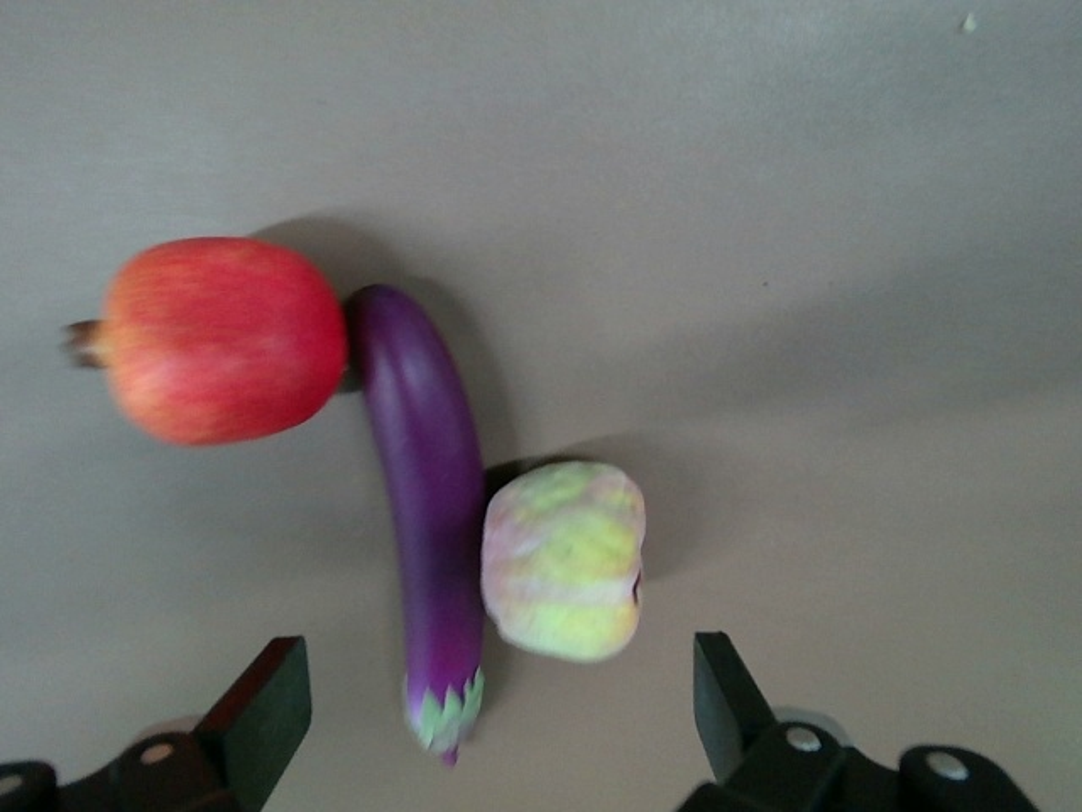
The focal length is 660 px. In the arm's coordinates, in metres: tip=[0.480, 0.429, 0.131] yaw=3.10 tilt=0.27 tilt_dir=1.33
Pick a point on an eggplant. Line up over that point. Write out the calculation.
Eggplant: at (423, 489)
Where the gripper would land: (532, 437)
Offset right in the image ≈ -0.041 m
Offset up in the image ≈ -0.008 m
Image right, in the arm's axes = (cos(yaw), sin(yaw)) = (cos(3.10), sin(3.10)) = (-0.999, 0.042)
Image up, in the arm's axes = (-sin(yaw), cos(yaw)) = (-0.042, -0.999)
Move = offset right × image right + offset up × image up = -0.041 × (-0.999, 0.042) + (-0.008) × (-0.042, -0.999) = (0.041, 0.006) m
Target = tip + move = (0.480, 0.429) + (0.041, 0.006) = (0.521, 0.435) m
Distance to move = √(0.041² + 0.006²) = 0.041 m
Lined up before the move (within 0.02 m)? 0.041 ≥ 0.02, so no
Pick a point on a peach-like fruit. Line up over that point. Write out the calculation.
Peach-like fruit: at (563, 559)
Where the gripper would land: (532, 437)
Offset right in the image ≈ 0.014 m
Offset up in the image ≈ -0.023 m
Image right, in the arm's axes = (cos(yaw), sin(yaw)) = (cos(3.10), sin(3.10)) = (-0.999, 0.042)
Image up, in the arm's axes = (-sin(yaw), cos(yaw)) = (-0.042, -0.999)
Move = offset right × image right + offset up × image up = 0.014 × (-0.999, 0.042) + (-0.023) × (-0.042, -0.999) = (-0.013, 0.024) m
Target = tip + move = (0.480, 0.429) + (-0.013, 0.024) = (0.467, 0.453) m
Distance to move = √((-0.013)² + 0.024²) = 0.027 m
Lined up before the move (within 0.02 m)? 0.027 ≥ 0.02, so no
